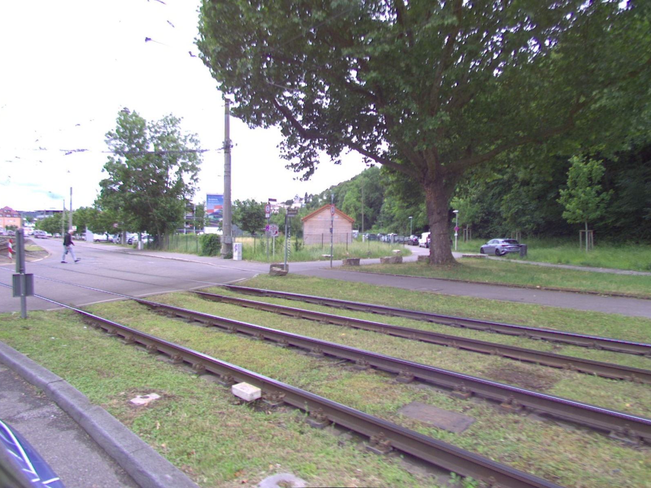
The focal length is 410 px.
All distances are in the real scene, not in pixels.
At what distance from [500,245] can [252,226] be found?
150ft

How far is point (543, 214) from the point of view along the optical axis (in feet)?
123

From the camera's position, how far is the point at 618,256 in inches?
892

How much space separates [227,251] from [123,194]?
1819 cm

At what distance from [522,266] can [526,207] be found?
61.4ft

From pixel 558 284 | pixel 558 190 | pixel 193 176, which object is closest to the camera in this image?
pixel 558 284

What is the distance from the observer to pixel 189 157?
4223 cm

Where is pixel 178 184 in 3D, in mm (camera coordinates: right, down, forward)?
(-15124, -5928, 42451)

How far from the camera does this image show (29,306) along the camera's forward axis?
7536mm

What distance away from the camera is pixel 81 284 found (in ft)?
37.0

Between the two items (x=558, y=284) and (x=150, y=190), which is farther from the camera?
(x=150, y=190)

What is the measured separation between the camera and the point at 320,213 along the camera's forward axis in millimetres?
46229

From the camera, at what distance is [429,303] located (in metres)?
9.31

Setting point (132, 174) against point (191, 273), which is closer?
point (191, 273)

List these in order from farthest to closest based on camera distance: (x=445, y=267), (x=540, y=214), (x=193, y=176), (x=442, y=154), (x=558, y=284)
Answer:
(x=193, y=176)
(x=540, y=214)
(x=442, y=154)
(x=445, y=267)
(x=558, y=284)

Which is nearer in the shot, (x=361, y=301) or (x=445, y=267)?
(x=361, y=301)

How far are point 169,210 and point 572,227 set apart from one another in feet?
128

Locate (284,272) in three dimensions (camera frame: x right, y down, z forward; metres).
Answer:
(-1.60, 1.09, 15.88)

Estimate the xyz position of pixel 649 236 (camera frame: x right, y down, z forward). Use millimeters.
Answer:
(23909, -515, 29089)

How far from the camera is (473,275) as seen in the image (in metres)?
14.2

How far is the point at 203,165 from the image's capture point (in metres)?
42.9

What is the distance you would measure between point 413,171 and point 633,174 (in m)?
23.5

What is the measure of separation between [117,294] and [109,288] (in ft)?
3.13
